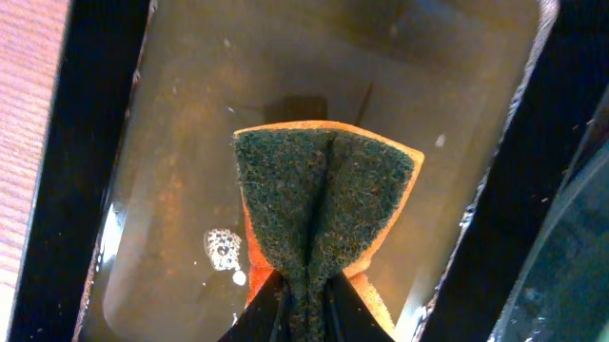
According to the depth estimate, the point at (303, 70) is 14.1 cm from the camera.
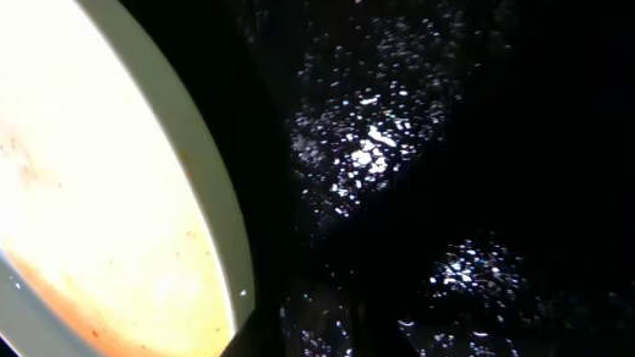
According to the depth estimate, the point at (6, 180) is 15.2 cm from the camera.
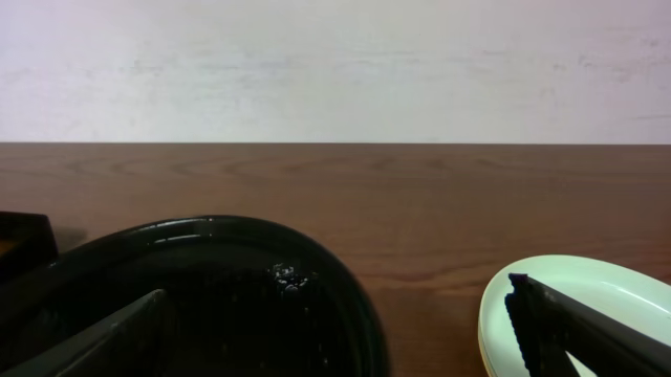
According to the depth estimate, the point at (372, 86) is 55.3 cm from the camera.
